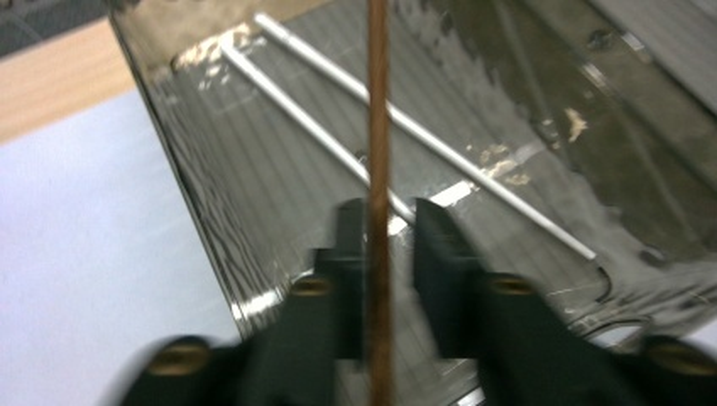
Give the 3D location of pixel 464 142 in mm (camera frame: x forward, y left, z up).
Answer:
(211, -61, 35)

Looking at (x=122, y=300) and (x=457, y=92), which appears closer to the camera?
(x=122, y=300)

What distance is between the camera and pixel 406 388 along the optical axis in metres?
0.17

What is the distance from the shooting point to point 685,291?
0.18 metres

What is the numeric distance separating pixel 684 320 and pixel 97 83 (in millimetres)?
359

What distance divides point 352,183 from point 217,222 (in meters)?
0.08

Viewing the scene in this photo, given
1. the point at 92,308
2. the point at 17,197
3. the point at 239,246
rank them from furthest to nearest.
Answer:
the point at 17,197
the point at 92,308
the point at 239,246

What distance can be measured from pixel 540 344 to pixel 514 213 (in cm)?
15.2

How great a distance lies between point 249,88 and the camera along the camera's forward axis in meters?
0.23

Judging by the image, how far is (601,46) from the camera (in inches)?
9.20

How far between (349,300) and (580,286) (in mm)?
159

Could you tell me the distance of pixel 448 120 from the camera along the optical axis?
21.6 centimetres

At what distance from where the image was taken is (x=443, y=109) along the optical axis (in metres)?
0.22

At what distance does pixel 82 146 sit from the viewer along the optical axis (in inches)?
8.56

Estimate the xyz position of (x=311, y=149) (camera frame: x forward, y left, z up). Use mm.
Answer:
(212, 27, 31)

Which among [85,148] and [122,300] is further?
[85,148]

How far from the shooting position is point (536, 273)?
0.607 ft
